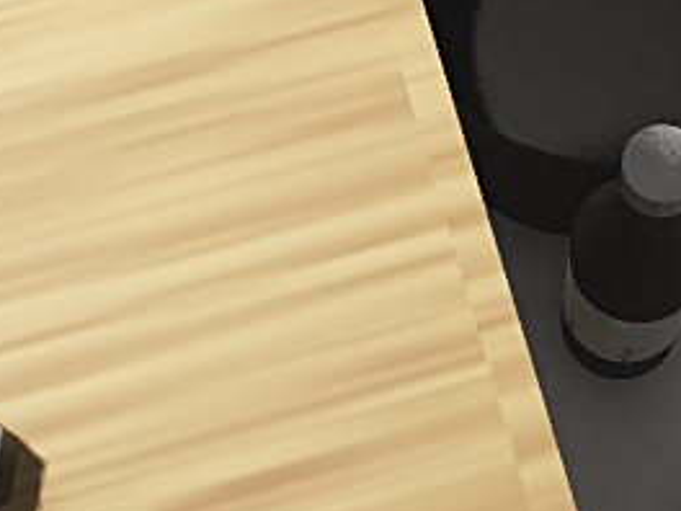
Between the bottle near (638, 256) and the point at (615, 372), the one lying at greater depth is the point at (615, 372).
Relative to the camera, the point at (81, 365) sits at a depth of 26.5 cm.
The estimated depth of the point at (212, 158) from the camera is 27.4 cm.
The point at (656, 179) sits 51.5 cm from the camera.
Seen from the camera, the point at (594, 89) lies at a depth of 77.0 cm.
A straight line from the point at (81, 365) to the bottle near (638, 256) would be 34.5 cm long.
